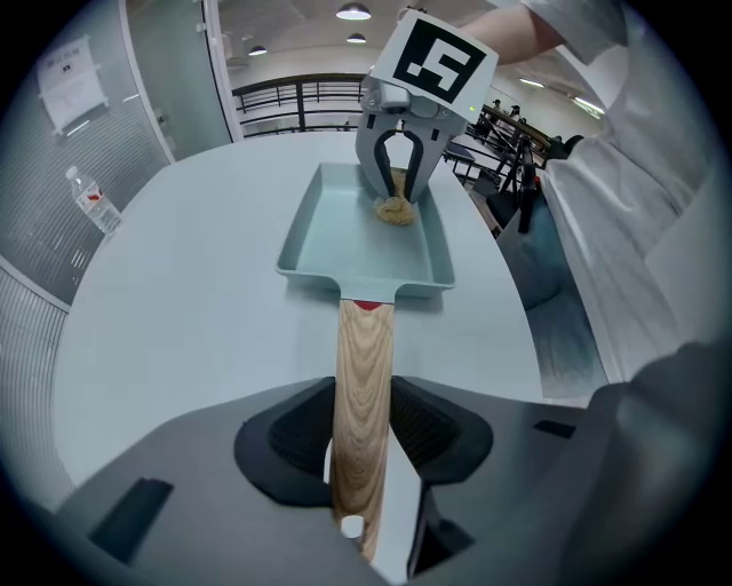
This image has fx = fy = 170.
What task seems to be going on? Scrubbing a pan
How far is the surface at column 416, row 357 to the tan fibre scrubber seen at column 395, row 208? approx. 6.7 inches
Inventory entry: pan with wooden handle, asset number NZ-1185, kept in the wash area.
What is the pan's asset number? NZ-1185
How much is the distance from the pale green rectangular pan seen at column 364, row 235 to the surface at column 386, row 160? approx. 3.8 inches
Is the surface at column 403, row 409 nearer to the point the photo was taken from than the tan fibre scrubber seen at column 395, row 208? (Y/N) Y
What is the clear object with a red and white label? It is a plastic bottle.
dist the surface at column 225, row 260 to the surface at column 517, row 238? approx. 19.2 inches
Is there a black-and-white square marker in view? Yes, there is a black-and-white square marker on the far gripper.
